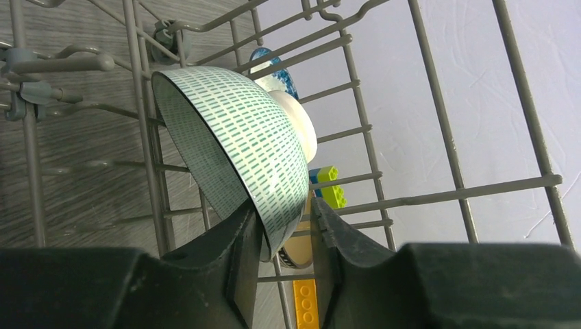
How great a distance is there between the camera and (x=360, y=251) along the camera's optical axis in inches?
3.07

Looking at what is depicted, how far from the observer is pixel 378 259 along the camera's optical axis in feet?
0.23

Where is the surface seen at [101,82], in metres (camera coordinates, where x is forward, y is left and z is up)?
(0.204, 0.131, 0.058)

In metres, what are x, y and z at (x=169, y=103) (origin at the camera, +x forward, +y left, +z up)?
(0.165, 0.068, 0.035)

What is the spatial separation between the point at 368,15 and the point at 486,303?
1.497ft

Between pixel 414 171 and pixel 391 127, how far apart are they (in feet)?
0.26

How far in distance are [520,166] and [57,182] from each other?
20.27 inches

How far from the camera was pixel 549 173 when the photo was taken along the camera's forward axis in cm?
13.5

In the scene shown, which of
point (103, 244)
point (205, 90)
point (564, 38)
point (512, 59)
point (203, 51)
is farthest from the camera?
point (564, 38)

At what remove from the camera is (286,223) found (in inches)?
5.36

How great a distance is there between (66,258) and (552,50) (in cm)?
49.9

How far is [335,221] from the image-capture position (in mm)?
104

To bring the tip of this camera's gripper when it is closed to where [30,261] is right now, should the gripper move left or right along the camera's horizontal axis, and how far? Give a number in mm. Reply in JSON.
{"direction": "left", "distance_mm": 27}

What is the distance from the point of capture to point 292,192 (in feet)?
0.44

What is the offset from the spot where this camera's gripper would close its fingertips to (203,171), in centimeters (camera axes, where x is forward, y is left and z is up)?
(4.0, 5.3, 1.4)

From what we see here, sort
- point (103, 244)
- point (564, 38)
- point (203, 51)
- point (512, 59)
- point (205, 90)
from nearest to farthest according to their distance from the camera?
point (205, 90)
point (512, 59)
point (103, 244)
point (203, 51)
point (564, 38)

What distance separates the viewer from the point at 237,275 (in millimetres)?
76

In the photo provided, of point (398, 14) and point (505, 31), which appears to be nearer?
point (505, 31)

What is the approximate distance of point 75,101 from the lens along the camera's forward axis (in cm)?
14.6

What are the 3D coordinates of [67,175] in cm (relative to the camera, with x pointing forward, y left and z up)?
(17.3, 13.1, -0.5)

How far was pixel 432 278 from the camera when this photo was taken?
0.104 feet

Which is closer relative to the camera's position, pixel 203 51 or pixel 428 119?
pixel 203 51

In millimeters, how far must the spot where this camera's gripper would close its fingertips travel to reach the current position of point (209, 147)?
69

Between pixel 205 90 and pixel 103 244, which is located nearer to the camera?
pixel 205 90

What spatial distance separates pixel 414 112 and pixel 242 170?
390mm

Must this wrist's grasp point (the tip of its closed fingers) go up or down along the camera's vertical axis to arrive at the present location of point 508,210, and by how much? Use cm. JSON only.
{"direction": "down", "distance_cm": 4.7}

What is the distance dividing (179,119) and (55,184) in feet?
0.26
